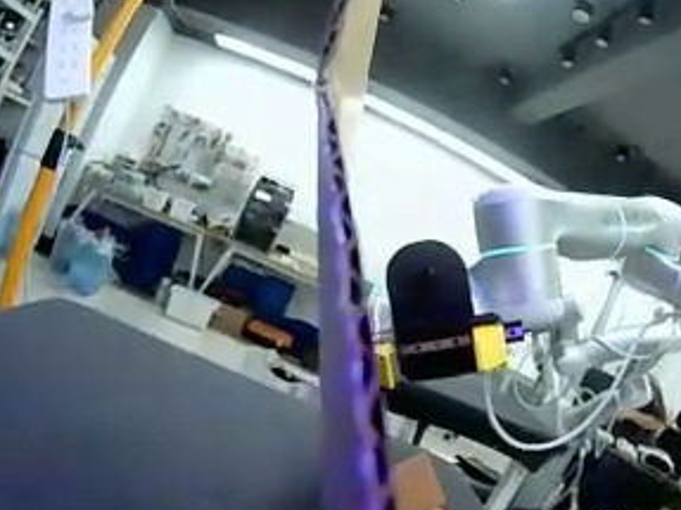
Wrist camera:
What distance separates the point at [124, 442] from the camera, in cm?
The camera is 38 cm from the point at [124, 442].

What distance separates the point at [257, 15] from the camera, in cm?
The camera is 440 cm from the point at [257, 15].

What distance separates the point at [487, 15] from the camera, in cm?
The camera is 364 cm from the point at [487, 15].

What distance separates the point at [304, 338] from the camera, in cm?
The camera is 437 cm from the point at [304, 338].

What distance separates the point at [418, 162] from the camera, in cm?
The camera is 499 cm from the point at [418, 162].

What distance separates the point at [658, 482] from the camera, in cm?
The camera is 175 cm from the point at [658, 482].

